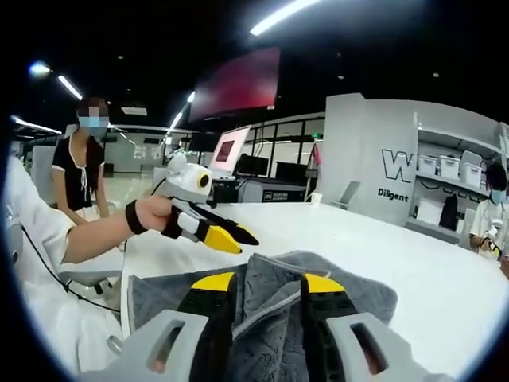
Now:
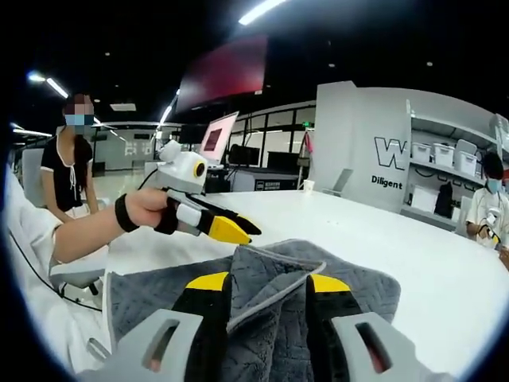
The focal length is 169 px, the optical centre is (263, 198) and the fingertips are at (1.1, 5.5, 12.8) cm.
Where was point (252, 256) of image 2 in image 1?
[264, 265]
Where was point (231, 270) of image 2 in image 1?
[245, 277]
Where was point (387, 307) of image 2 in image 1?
[384, 313]
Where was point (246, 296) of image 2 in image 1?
[259, 300]
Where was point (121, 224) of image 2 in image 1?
[131, 227]
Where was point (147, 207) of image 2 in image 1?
[155, 213]
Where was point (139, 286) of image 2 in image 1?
[158, 288]
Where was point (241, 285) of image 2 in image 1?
[255, 290]
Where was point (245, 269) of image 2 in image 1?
[258, 276]
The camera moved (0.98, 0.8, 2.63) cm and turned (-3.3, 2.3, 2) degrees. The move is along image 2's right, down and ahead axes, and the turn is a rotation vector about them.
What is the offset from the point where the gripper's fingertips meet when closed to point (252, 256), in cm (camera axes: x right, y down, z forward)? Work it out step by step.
Same point in image 1: (264, 265)
Lens distortion: small
Without the rotation = (264, 265) rotated by (3.3, -2.3, -2) degrees = (259, 254)
Disparity in x = 259 − 252 = 7 px, too small to triangulate
Depth ≈ 22.4 cm
Right of the camera ≈ -1.6 cm
Down from the camera ≈ 8.0 cm
Offset = (right, down, depth) − fingertips = (-1.6, 8.0, 22.4) − (1.1, 5.5, 12.8) = (-2.7, 2.5, 9.6) cm
Between the fingers? no
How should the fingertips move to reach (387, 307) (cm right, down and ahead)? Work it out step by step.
Same point in image 1: (384, 313)
Lens distortion: too large to triangulate
Depth ≈ 13.3 cm
Right of the camera ≈ 15.4 cm
Down from the camera ≈ 13.6 cm
Offset = (right, down, depth) − fingertips = (15.4, 13.6, 13.3) − (1.1, 5.5, 12.8) = (14.3, 8.1, 0.5) cm
Between the fingers? no
